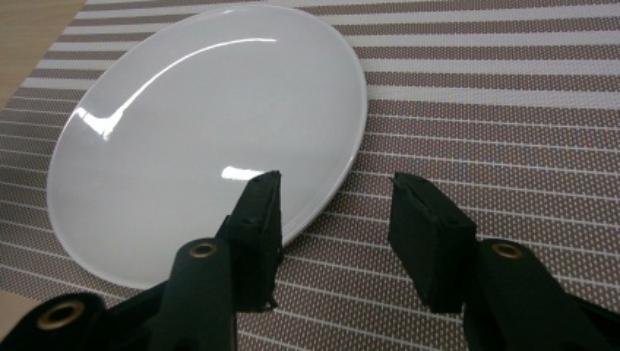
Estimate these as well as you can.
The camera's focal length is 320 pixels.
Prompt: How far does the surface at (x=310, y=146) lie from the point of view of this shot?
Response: Maybe 17.8 cm.

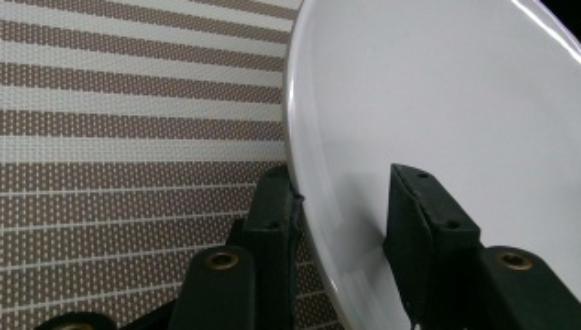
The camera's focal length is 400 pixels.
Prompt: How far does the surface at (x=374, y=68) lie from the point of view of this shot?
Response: Maybe 13.5 cm.

